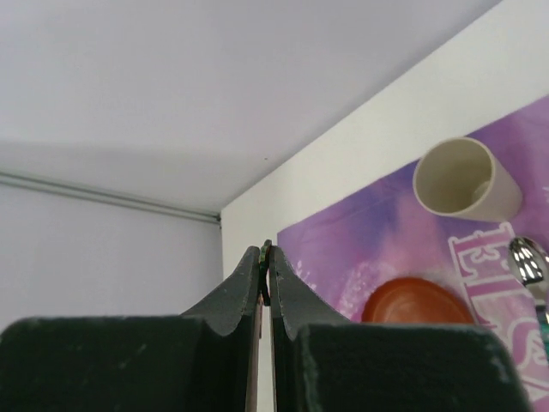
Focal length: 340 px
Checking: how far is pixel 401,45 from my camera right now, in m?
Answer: Around 0.552 meters.
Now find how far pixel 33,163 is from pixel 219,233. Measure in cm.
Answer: I get 52.8 centimeters.
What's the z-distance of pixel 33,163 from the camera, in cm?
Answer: About 74.6 centimeters.
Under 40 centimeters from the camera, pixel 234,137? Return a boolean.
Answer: false
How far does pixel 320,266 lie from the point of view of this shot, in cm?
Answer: Estimated at 66.0 centimeters.
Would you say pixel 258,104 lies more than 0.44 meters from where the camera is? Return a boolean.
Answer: true
